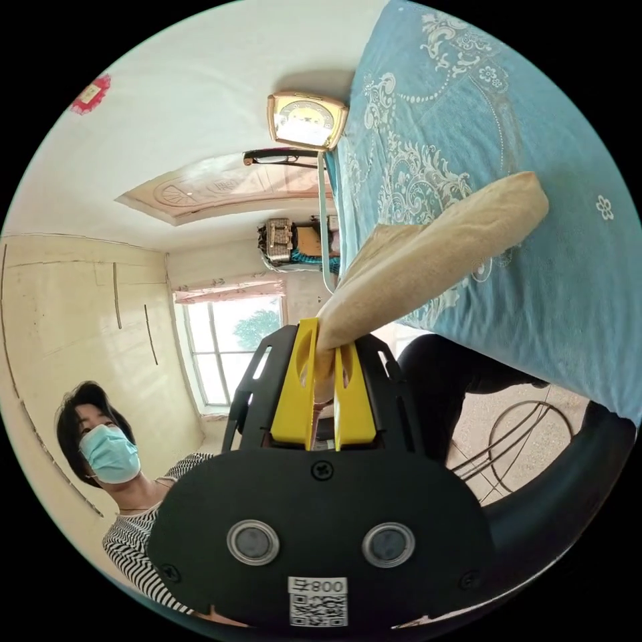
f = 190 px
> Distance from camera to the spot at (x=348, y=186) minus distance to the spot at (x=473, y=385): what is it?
by 0.34 m
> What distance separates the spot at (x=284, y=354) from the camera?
Maybe 0.09 m.
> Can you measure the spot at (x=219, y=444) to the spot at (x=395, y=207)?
roughly 4.30 m
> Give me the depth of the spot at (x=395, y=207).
It's roughly 0.35 m from the lens.
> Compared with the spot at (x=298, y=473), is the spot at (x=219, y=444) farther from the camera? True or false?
true
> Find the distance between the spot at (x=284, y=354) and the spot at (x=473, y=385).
That's roughly 0.37 m.
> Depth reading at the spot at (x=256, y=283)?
Looks like 2.68 m.
